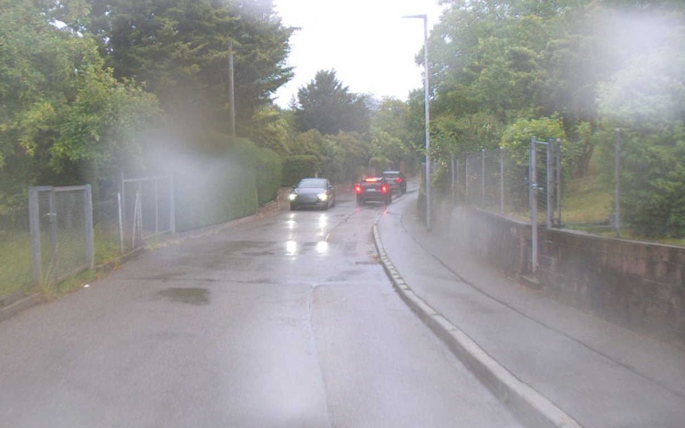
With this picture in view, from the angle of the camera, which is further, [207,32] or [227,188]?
[207,32]

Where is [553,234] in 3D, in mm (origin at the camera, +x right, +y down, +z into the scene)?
(2680, 253, 11656)

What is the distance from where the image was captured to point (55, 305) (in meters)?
10.5

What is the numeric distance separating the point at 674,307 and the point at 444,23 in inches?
1570

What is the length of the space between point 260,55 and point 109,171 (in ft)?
64.8

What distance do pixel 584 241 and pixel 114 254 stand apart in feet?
28.3

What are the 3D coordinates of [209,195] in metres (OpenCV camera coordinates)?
(-3.88, -0.52, 26.12)

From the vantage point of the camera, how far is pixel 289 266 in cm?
1571

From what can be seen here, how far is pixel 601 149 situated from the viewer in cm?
1082

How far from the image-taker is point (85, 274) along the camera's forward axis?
1395 cm

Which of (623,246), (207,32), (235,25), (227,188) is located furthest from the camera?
(235,25)

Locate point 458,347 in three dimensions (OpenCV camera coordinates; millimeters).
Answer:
(1077, 1191, 8544)

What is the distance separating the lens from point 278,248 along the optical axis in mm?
19258

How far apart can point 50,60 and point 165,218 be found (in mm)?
7112

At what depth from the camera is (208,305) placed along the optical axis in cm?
1084

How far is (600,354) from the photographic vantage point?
7.59 metres

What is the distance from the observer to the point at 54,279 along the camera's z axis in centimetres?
1184

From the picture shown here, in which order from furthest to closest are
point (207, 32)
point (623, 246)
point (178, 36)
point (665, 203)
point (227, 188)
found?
point (207, 32) > point (178, 36) > point (227, 188) > point (665, 203) > point (623, 246)

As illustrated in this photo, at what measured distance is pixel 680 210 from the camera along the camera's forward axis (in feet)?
32.3

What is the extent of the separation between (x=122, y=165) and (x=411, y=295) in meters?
13.1

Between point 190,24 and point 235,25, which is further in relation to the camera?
point 235,25

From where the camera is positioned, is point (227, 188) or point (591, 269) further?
point (227, 188)

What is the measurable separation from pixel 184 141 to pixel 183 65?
49.6 feet
